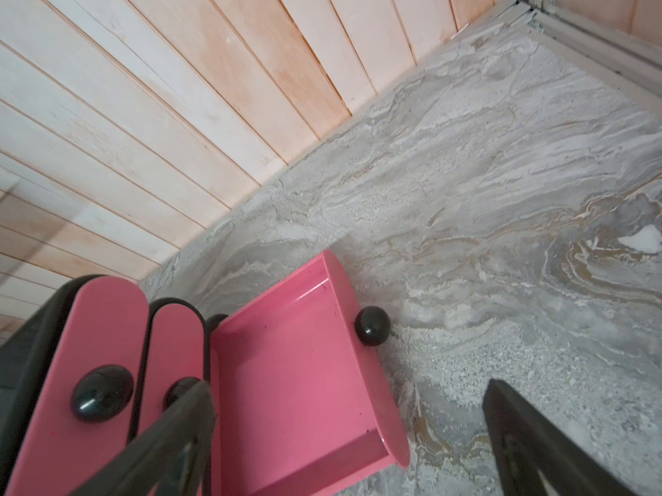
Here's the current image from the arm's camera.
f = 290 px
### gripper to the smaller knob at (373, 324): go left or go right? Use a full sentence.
With respect to the fingers, the smaller knob at (373, 324) is located on the right.

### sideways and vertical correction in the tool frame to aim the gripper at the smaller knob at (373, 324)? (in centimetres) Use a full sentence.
To center the smaller knob at (373, 324) on the tool axis, the gripper moves 1.6 cm right and 8.3 cm down.

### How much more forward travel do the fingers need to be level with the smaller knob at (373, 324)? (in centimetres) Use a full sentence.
The smaller knob at (373, 324) lies ahead of the gripper tips, along the gripper axis, by 12.2 cm.

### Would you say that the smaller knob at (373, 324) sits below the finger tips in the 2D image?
No.

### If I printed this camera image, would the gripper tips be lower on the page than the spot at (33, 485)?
No.

